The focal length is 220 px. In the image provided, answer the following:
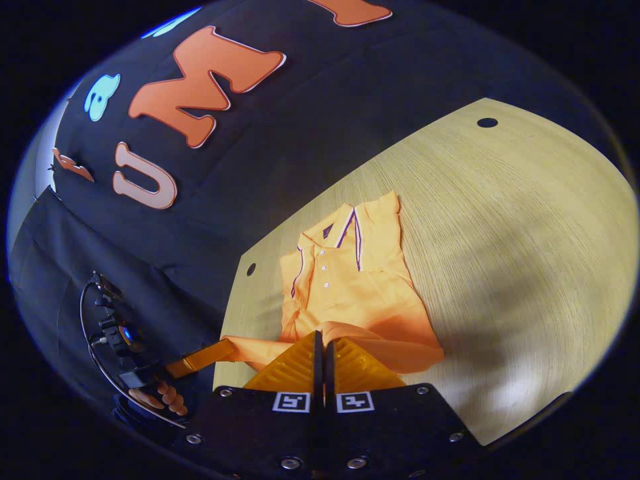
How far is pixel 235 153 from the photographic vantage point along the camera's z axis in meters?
0.492

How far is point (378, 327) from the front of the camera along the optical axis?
0.249m

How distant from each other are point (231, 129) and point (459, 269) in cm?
56.1

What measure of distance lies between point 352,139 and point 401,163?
0.148 m

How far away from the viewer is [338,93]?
37.3 centimetres

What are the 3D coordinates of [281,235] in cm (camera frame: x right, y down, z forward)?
(-12.3, -1.6, 67.1)

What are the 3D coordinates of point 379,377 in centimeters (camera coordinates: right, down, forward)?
(2.9, 7.6, 8.2)

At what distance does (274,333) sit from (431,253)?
0.339 m

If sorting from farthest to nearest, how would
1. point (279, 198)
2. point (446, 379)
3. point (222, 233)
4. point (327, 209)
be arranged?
point (222, 233) > point (279, 198) > point (327, 209) > point (446, 379)

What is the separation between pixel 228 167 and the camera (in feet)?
1.737

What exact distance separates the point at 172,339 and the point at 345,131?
1379 mm

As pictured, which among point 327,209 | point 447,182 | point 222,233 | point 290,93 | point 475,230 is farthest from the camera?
point 222,233

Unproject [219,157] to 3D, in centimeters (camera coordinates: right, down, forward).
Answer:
(-27.2, -25.5, 49.6)

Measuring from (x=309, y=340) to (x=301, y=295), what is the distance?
0.819ft

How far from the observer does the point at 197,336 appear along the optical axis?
3.104ft

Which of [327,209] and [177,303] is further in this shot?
[177,303]

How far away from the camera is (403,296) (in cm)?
25.3

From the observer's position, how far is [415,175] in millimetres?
384

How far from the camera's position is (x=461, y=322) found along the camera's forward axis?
0.601 feet

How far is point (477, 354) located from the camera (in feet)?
0.478

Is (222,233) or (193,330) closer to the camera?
(222,233)

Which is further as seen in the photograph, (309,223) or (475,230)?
(309,223)

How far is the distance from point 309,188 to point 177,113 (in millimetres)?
461
